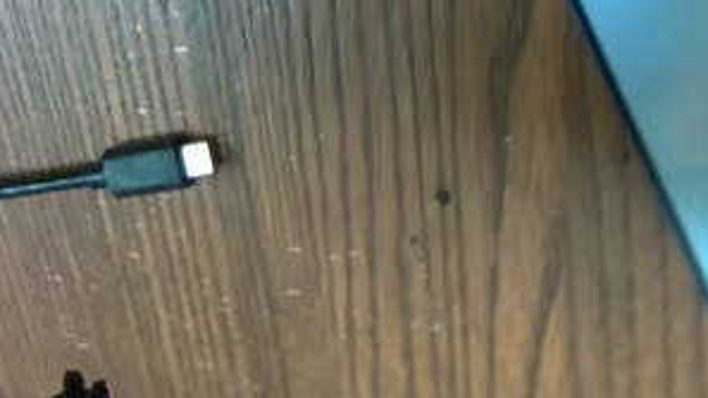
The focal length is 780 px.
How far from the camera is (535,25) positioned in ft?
0.492

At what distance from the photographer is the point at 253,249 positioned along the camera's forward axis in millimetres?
198

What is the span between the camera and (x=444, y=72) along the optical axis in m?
0.161

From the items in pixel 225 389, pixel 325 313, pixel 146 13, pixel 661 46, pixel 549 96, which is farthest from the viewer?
pixel 225 389

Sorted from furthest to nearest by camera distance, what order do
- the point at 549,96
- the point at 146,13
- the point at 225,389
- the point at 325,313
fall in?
the point at 225,389, the point at 325,313, the point at 146,13, the point at 549,96

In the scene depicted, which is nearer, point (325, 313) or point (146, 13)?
point (146, 13)

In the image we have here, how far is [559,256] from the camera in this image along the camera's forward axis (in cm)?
17.2

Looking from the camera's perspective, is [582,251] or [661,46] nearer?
[661,46]

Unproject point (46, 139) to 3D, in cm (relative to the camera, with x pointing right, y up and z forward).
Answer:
(-7.3, 1.5, 20.2)

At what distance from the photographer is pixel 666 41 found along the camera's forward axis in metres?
0.134

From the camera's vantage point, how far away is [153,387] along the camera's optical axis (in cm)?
23.2

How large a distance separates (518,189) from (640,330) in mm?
45

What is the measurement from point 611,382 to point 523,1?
0.096m

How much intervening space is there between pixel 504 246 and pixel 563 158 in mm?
26

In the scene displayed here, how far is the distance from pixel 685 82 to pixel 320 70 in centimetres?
7.7

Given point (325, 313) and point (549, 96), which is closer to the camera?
point (549, 96)

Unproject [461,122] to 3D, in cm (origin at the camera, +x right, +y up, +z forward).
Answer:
(2.3, 1.6, 16.5)

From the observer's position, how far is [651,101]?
0.140 m

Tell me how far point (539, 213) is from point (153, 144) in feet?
0.303

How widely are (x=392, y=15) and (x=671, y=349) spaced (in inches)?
3.92

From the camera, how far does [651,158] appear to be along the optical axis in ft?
0.476

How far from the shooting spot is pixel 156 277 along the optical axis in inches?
8.36

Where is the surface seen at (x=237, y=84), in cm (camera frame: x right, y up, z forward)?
(-2.5, 2.6, 17.8)
